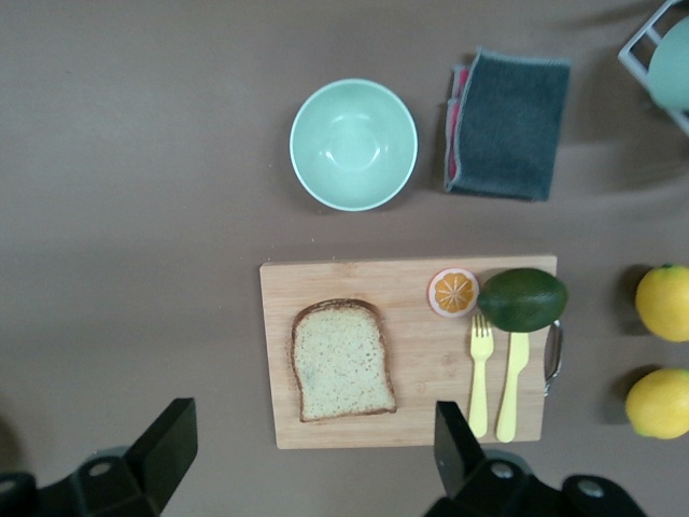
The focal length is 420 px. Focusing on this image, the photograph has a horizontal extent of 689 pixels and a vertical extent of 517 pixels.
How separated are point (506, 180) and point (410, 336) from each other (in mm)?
200

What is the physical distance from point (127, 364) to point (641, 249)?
62.1cm

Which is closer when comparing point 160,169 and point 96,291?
point 160,169

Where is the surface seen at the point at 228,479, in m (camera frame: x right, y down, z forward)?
(-0.157, 0.291, 0.548)

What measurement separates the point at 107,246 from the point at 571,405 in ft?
1.938

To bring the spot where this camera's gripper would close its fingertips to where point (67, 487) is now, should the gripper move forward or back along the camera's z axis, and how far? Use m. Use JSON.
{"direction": "back", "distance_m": 0.062}

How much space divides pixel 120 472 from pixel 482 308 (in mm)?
386

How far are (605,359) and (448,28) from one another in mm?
421

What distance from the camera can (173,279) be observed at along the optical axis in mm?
482

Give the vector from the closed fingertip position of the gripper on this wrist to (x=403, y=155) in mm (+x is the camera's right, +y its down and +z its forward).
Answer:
(66, -162, 243)

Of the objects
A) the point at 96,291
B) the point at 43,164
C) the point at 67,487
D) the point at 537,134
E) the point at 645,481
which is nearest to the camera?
the point at 67,487

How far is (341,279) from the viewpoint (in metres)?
0.466

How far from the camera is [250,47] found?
1.384 ft

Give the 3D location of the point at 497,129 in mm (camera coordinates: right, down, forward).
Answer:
(152, -131, 418)

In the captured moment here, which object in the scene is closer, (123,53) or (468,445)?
(468,445)

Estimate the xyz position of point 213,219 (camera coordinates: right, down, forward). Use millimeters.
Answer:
(-149, -46, 465)

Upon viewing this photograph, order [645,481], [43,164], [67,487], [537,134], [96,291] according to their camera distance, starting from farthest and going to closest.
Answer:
[645,481] → [96,291] → [43,164] → [537,134] → [67,487]

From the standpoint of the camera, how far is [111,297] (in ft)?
1.602

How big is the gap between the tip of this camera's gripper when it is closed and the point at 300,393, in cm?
34.7

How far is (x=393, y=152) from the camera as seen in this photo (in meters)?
0.416

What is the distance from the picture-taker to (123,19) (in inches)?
16.38

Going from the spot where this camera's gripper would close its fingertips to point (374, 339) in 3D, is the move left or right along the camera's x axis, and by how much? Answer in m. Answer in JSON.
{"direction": "right", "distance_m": 0.041}

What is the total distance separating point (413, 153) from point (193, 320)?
317mm

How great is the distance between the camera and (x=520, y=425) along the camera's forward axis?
0.509 metres

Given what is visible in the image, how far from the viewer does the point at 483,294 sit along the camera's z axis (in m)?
0.433

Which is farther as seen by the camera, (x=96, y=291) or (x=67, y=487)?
(x=96, y=291)

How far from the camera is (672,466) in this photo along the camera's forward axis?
1.764ft
